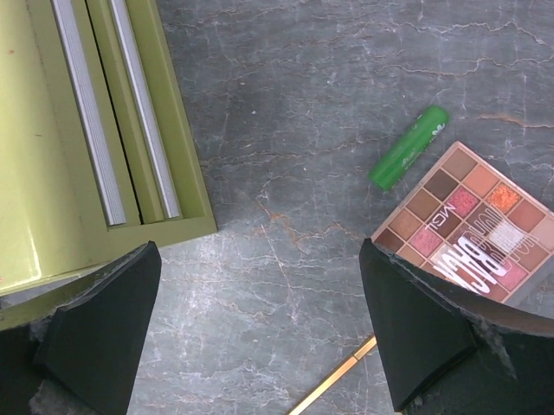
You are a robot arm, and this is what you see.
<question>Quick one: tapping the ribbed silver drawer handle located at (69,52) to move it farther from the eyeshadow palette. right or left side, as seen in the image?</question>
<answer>Right</answer>
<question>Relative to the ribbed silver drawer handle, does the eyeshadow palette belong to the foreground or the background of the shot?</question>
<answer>The background</answer>
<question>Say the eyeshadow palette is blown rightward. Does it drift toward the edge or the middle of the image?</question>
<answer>The edge</answer>
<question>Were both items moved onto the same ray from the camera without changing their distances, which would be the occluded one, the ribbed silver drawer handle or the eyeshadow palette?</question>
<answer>The eyeshadow palette</answer>
